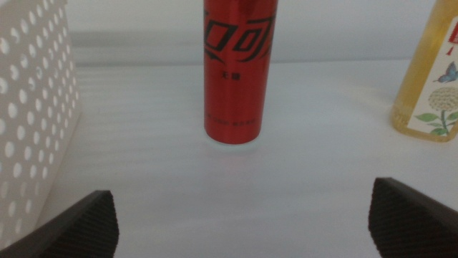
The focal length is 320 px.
Query: Is the bottle located at 425,107 found on the right side of the jaws from the camera's view? Yes or no?
Result: Yes
Query: Advance the TCP 5 in along its approach direction: would it remain short of the bottle located at 425,107? Yes or no?
Result: Yes
Query: Would you say the red can located at 239,25 is less than 3 in from the gripper's fingertips? Yes or no?
Result: No
